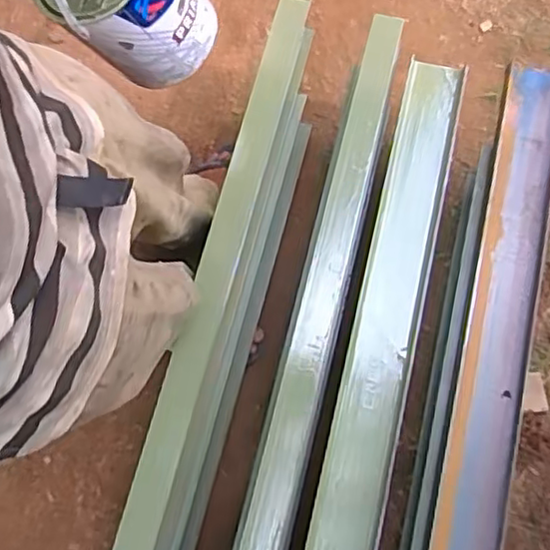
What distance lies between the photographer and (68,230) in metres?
0.500

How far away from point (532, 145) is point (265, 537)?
0.726 meters

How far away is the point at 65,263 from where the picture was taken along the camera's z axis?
495 millimetres

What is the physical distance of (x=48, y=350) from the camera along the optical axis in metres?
0.498

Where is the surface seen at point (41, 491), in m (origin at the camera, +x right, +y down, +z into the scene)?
(-0.435, 0.394, 1.305)

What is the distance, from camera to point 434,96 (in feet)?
3.501

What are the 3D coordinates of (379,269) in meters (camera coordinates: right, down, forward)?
(0.183, -0.016, 1.111)

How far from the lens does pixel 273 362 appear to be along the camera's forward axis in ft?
4.198

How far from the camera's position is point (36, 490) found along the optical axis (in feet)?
4.283

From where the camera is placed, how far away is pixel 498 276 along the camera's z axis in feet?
3.309

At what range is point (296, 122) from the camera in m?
1.131

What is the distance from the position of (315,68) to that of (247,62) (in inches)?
6.58

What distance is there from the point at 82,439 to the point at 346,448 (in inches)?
21.18

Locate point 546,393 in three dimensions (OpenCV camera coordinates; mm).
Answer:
(513, 216, 1224)

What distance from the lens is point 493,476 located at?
0.965m

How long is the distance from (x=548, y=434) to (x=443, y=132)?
0.594 meters
